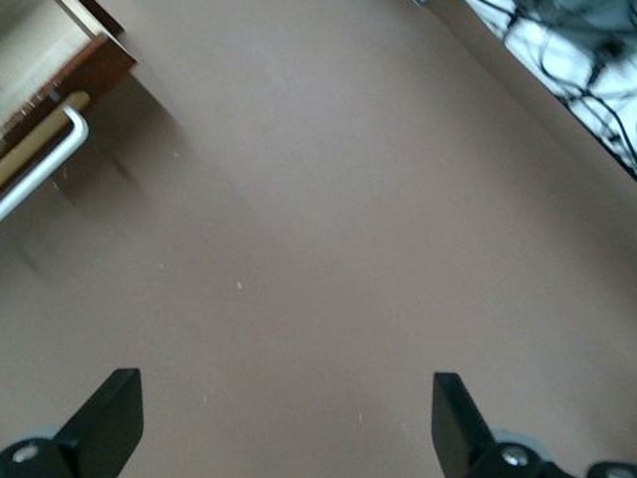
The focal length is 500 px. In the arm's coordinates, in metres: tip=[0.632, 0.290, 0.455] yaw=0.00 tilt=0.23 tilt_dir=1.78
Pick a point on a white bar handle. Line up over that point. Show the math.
White bar handle: at (74, 139)
Spot straight below the gripper: (331, 292)
Offset right in the image ≈ -0.250 m
Offset up in the image ≈ 0.163 m
Image right, in the arm's axes = (cos(yaw), sin(yaw)) = (cos(0.00), sin(0.00)) = (1.000, 0.000)
Image up, in the arm's axes = (-sin(yaw), cos(yaw)) = (0.000, 1.000)
Move = offset right × image right + offset up × image up = -0.250 × (1.000, 0.000) + 0.163 × (0.000, 1.000) = (-0.250, 0.163) m
New position = tip + move = (0.632, 0.290) + (-0.250, 0.163) = (0.382, 0.453) m
Distance to move = √((-0.250)² + 0.163²) = 0.298 m
Lined up before the move (within 0.02 m)? 0.298 ≥ 0.02, so no
